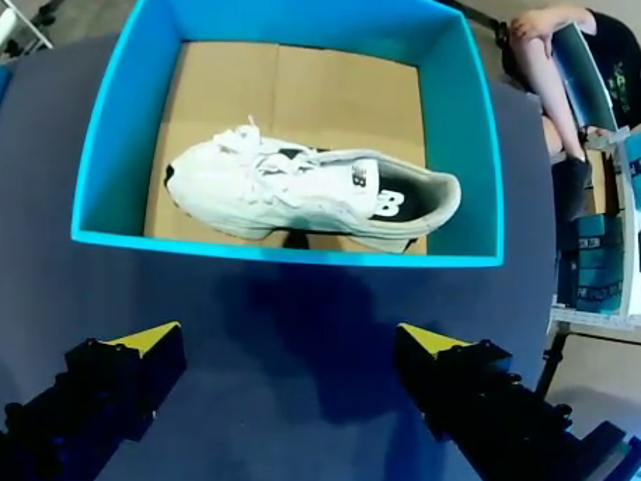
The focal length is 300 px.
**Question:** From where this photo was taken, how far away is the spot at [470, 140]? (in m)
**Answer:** 0.279 m.

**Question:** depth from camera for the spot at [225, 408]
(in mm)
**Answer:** 319 mm.

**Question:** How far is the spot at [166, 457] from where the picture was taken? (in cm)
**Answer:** 29.7 cm.

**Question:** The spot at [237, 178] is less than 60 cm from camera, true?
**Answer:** Yes.

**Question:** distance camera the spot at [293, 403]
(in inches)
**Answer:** 13.2 in.

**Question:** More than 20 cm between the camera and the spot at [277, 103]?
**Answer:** Yes.

